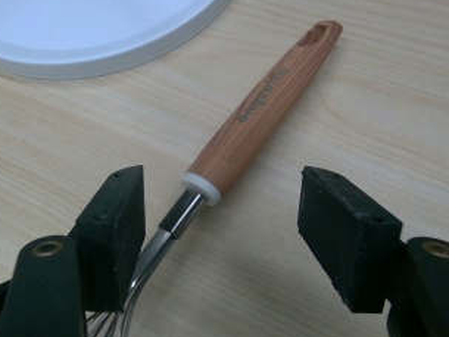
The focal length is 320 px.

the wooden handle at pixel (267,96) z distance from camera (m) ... 0.146
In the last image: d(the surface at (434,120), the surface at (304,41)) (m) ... 0.075
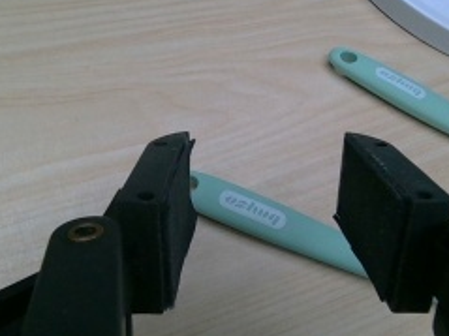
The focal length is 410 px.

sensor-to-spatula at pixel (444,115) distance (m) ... 0.175
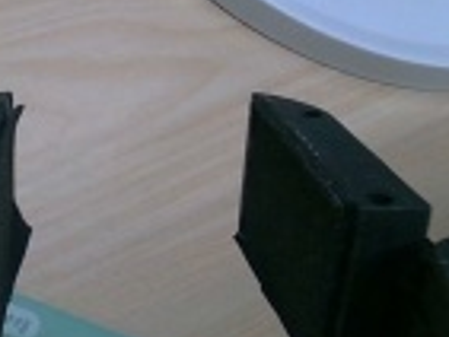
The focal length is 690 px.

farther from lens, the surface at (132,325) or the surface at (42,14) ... surface at (42,14)
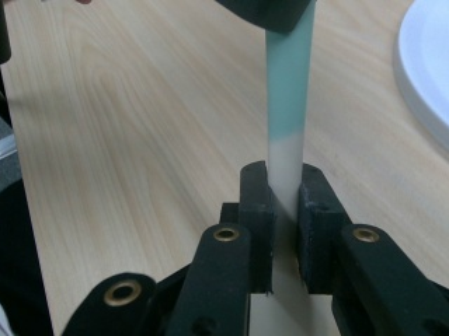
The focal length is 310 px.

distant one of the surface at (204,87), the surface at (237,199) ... surface at (204,87)
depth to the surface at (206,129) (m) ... 0.183
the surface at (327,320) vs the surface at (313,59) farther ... surface at (313,59)
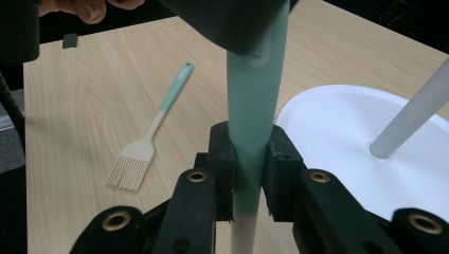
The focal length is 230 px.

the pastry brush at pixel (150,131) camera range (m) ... 0.243
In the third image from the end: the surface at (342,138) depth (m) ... 0.099
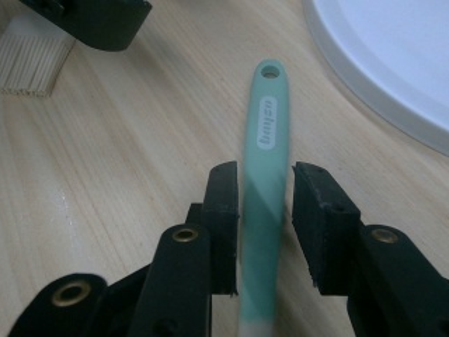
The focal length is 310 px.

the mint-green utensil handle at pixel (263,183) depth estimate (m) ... 0.094
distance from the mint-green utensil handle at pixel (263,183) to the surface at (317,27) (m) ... 0.090
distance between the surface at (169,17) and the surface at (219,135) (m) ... 0.075
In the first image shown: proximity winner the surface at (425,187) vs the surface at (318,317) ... surface at (318,317)
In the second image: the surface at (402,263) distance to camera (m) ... 0.080
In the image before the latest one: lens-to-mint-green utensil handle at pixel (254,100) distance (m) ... 0.069
